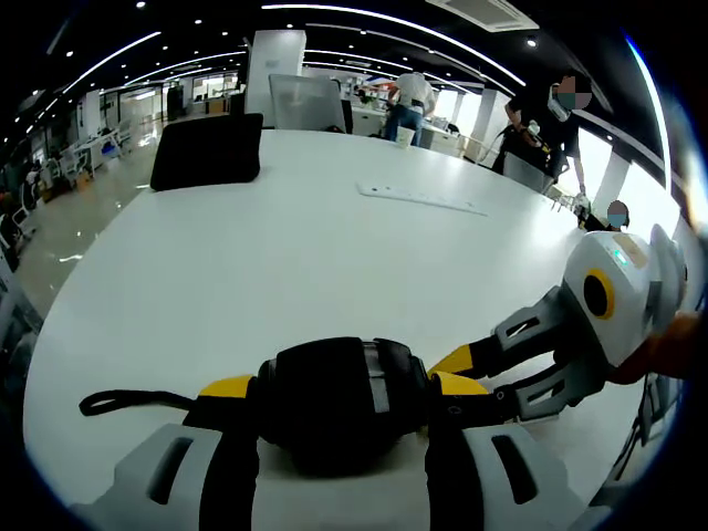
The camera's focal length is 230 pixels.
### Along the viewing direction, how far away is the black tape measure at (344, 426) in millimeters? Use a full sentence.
Seen from the camera, the black tape measure at (344, 426) lies at a depth of 68 mm.

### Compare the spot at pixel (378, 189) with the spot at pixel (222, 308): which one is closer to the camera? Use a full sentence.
Of the spot at pixel (378, 189) and the spot at pixel (222, 308), the one in front from the camera's view is the spot at pixel (222, 308).

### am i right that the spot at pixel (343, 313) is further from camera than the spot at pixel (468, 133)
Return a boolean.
False

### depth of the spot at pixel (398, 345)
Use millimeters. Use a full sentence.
The spot at pixel (398, 345) has a depth from the camera of 96 mm.

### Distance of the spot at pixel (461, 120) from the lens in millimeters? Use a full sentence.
The spot at pixel (461, 120) is at a depth of 4895 mm.

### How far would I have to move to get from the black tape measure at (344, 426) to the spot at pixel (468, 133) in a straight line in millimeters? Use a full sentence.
The distance of the black tape measure at (344, 426) from the spot at pixel (468, 133) is about 6771 mm.

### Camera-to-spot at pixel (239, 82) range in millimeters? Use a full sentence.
The distance between the lens and the spot at pixel (239, 82) is 3243 mm.

